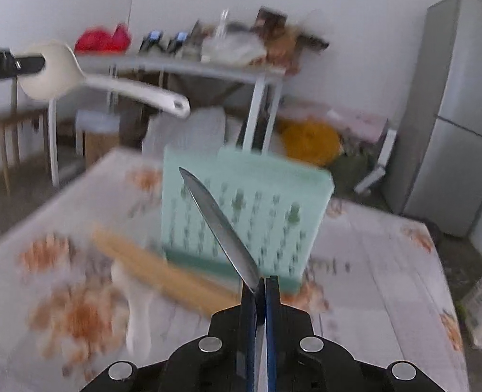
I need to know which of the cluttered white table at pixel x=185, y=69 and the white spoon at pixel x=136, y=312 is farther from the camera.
The more distant is the cluttered white table.

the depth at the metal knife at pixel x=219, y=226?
Depth: 4.7 in.

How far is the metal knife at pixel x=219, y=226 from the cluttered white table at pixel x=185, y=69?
It comes to 41.3 in.

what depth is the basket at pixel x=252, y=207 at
Somewhere near 11.8 in.

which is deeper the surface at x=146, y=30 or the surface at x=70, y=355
The more distant is the surface at x=146, y=30.

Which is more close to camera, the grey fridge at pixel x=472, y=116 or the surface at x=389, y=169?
The grey fridge at pixel x=472, y=116, it seems.

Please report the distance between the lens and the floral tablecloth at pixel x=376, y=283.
Looks like 15.0 in.

